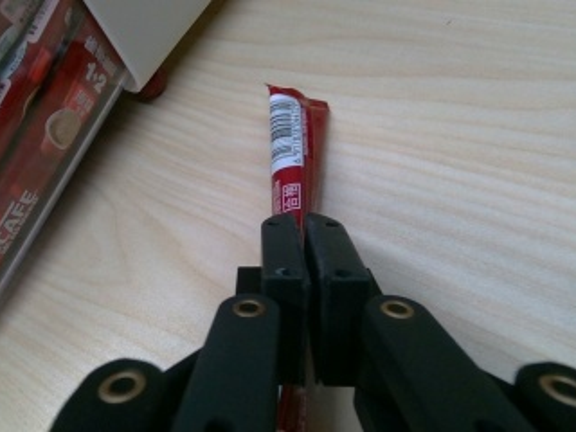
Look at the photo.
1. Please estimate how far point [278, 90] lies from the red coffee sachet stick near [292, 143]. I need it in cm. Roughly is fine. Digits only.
4
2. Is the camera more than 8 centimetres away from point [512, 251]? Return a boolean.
True
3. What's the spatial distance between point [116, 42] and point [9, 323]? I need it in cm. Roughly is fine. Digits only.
11
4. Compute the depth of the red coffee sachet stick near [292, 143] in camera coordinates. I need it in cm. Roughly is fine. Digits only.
12
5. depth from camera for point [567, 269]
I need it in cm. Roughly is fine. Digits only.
12
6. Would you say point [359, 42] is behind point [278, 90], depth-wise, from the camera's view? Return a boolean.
True
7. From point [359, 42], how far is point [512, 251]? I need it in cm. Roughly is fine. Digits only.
11
